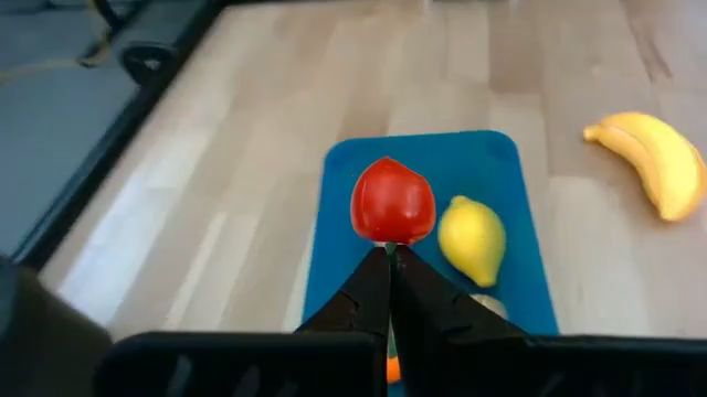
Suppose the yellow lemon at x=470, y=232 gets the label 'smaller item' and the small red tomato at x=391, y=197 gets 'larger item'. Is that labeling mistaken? yes
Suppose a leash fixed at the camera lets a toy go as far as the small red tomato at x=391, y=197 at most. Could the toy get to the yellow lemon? no
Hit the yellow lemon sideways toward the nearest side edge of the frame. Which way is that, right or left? right
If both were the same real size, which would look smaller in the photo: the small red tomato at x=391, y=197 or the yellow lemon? the yellow lemon
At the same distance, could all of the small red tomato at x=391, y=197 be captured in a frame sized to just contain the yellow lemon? yes
